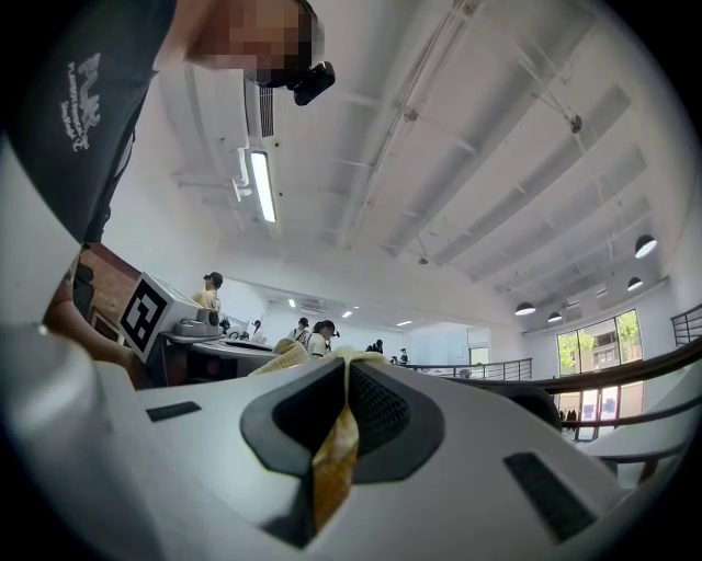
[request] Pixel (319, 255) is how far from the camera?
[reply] Pixel (319, 255) sits about 382.8 cm away.
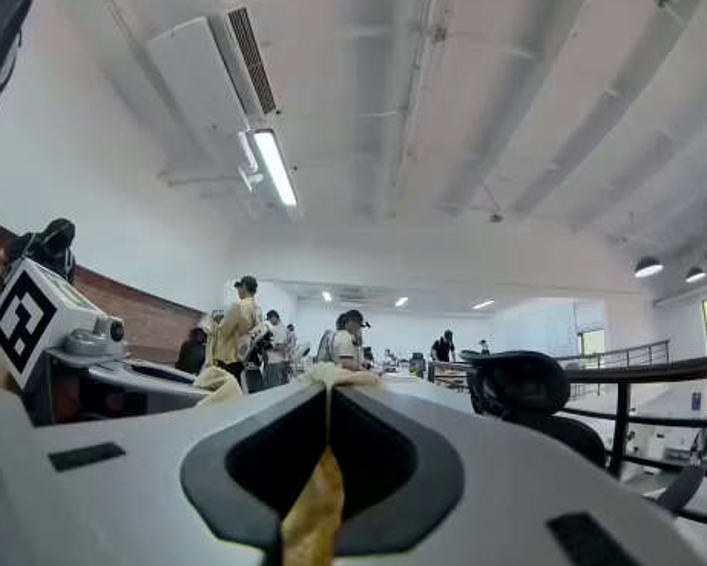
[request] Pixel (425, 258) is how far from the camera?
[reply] Pixel (425, 258) sits about 409.1 cm away.
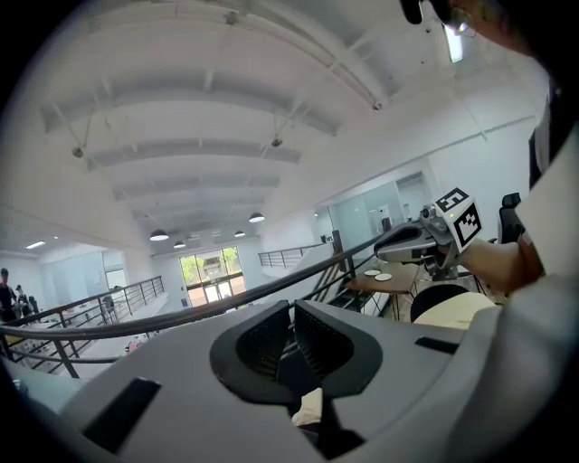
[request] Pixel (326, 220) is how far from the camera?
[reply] Pixel (326, 220) sits about 573.3 cm away.
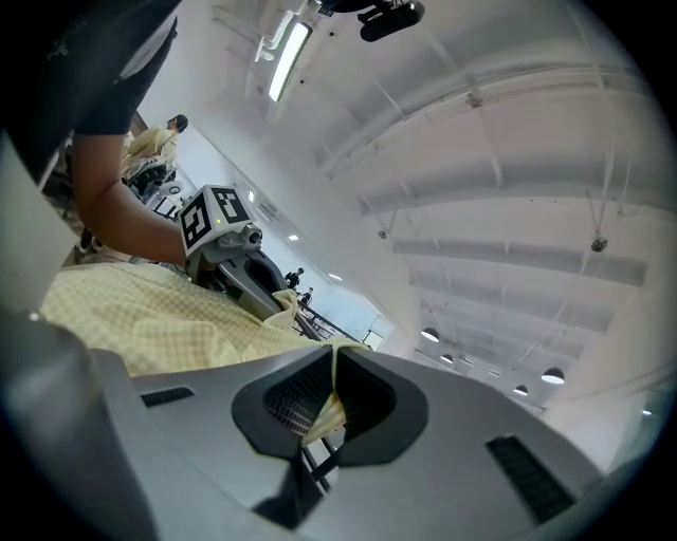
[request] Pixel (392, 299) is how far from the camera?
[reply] Pixel (392, 299) sits about 503.3 cm away.
